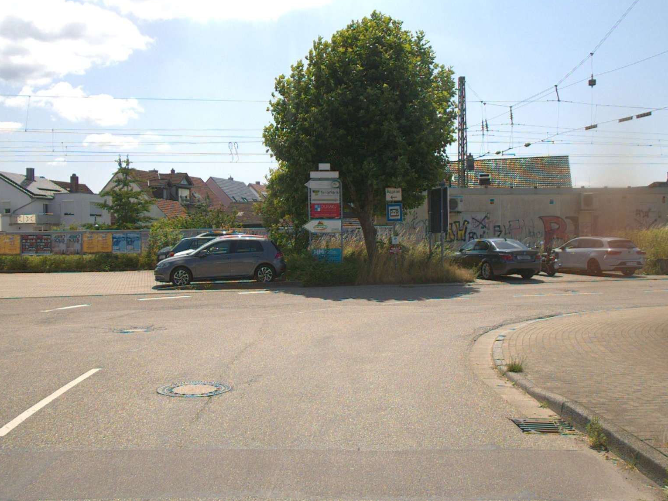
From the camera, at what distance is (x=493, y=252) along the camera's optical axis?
25.2 metres

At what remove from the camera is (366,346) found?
418 inches

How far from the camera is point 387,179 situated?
23.8 m

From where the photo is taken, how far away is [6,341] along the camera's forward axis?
1162 centimetres

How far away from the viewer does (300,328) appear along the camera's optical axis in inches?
505

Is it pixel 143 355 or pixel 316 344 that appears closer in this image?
pixel 143 355

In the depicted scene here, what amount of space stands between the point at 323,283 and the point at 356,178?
4.00 m

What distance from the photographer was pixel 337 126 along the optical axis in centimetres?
2420

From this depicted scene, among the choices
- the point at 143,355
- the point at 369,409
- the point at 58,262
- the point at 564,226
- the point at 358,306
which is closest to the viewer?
the point at 369,409

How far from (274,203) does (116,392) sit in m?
23.7

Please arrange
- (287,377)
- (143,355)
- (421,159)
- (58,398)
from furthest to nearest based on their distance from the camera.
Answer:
(421,159) > (143,355) > (287,377) > (58,398)

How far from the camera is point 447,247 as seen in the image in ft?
99.7

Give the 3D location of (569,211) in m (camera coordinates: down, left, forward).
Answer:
(-1.74, -11.08, 33.52)

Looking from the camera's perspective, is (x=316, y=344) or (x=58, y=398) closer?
(x=58, y=398)

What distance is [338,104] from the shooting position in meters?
23.2

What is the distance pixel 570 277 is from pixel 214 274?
13.1 meters

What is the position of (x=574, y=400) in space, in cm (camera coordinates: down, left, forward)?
(131, -220, 653)

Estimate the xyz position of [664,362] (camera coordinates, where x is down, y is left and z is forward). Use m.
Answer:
(1.27, -3.94, 8.56)

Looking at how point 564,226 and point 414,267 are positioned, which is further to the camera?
point 564,226

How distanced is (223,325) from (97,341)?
263cm

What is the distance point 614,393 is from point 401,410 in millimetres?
2036

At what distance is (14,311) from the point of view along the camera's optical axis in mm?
16702

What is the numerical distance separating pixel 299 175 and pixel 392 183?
4.17 meters
